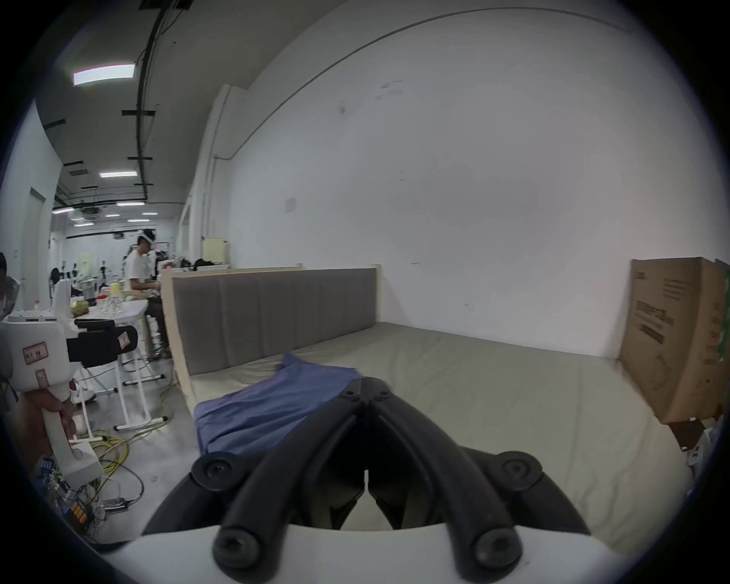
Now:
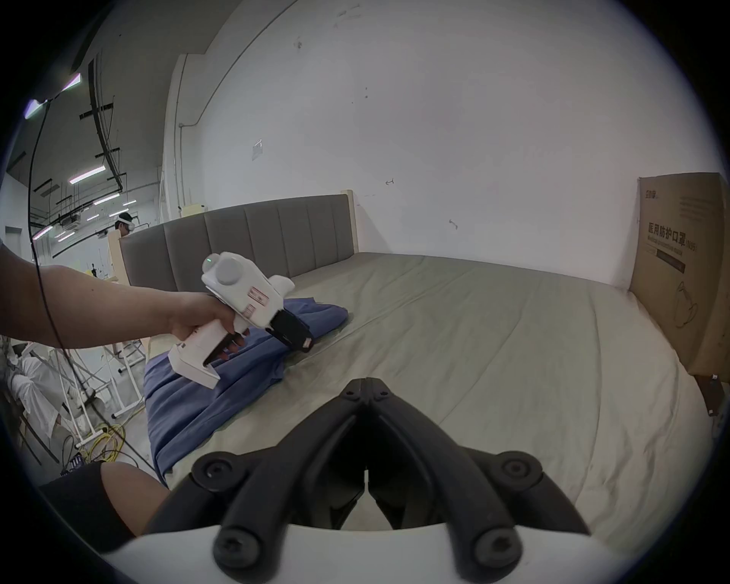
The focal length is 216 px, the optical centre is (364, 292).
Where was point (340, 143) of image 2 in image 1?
[374, 218]
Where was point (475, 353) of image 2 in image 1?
[486, 420]
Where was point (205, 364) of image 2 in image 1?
hidden
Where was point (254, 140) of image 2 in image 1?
[289, 194]
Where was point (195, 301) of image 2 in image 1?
moved
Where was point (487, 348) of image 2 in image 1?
[494, 417]
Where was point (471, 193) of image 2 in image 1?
[486, 281]
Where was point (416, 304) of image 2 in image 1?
[439, 381]
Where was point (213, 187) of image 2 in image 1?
[239, 227]
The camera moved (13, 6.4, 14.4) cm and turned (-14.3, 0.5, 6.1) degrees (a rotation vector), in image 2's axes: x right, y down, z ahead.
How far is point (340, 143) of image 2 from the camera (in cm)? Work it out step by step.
Match in image 1: (374, 218)
Lens distortion: too large to triangulate
Depth by eye ≈ 111.5 cm
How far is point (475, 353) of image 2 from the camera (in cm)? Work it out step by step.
Match in image 1: (486, 420)
Lens distortion: too large to triangulate
Depth by eye ≈ 35.6 cm
